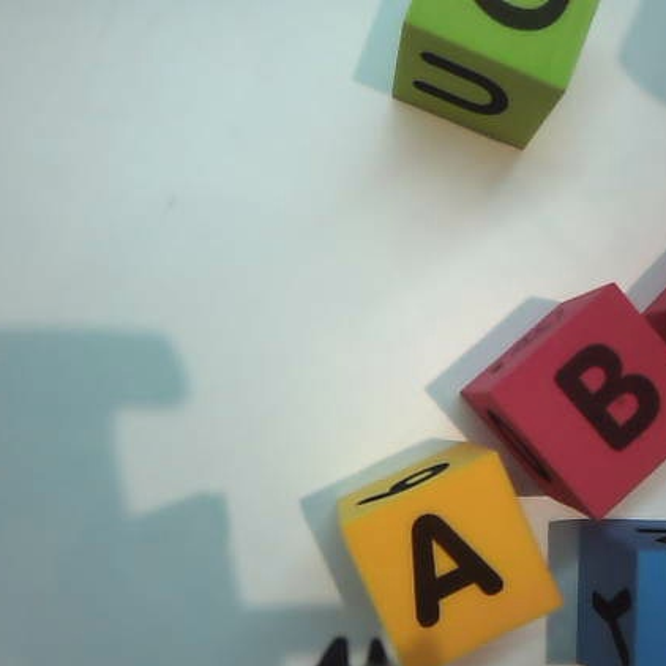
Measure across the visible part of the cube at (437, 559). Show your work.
Actual span ~ 4.9 cm
Endpoints: (368, 592), (524, 520)
Span in pixels = sqrt((524 - 368)**2 + (592 - 520)**2) = 172 px
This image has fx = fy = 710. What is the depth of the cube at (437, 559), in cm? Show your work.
Distance from the camera = focal length * actual span / span in pixels = 710 * 4.9 / 172 = 20.2 cm
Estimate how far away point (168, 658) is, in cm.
24.1
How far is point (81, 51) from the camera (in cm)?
24.1
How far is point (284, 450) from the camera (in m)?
0.25
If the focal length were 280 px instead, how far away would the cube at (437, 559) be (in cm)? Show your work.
Distance from the camera = focal length * actual span / span in pixels = 280 * 4.9 / 172 = 8.0 cm
